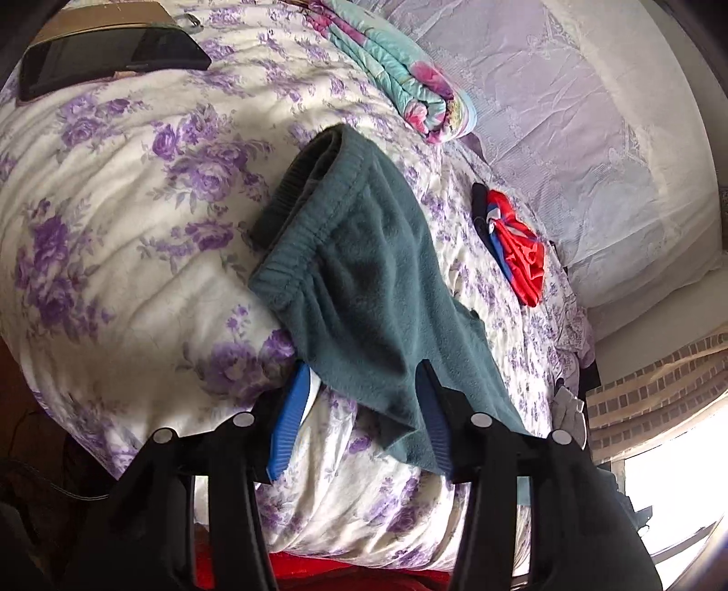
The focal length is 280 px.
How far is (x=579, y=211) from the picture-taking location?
69.0 centimetres

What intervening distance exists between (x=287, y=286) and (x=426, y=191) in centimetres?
30.6

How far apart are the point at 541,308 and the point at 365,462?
0.840 m

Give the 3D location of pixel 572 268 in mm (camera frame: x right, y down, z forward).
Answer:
(776, -109, 813)

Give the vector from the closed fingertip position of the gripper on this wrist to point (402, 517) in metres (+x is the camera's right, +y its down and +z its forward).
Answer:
(0.026, 0.105, 0.007)

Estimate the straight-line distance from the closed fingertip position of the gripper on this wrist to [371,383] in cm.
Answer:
1.9

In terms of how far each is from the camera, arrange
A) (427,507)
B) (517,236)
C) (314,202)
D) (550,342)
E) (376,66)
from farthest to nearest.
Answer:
(550,342) → (517,236) → (376,66) → (427,507) → (314,202)

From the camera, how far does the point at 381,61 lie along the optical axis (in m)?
0.395

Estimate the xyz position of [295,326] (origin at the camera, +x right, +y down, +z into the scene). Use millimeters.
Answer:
(-27, 12, 113)

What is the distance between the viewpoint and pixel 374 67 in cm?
40.1

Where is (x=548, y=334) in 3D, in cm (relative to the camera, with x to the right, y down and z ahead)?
(59.0, 11.5, 73.7)

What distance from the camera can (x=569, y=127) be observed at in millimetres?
580

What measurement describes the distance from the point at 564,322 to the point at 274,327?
1082 millimetres

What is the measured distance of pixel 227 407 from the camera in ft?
0.300

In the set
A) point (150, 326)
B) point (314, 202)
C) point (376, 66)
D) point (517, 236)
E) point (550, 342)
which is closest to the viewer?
point (150, 326)

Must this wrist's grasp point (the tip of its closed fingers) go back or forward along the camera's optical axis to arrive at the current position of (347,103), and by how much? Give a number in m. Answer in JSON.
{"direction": "forward", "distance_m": 0.159}

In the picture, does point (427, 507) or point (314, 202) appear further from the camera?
point (427, 507)

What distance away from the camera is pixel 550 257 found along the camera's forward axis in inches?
30.97

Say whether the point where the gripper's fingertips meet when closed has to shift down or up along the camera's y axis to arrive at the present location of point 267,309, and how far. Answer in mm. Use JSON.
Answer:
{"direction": "up", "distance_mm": 30}

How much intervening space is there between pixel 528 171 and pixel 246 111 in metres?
0.904

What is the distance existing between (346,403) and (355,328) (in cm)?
5.2

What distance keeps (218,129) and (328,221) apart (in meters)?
0.099

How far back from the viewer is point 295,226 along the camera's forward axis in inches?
4.09

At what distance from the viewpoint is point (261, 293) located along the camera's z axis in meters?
0.104

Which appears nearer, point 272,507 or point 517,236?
point 272,507

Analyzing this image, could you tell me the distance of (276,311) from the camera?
0.112 metres

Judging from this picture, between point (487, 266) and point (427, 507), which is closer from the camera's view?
point (427, 507)
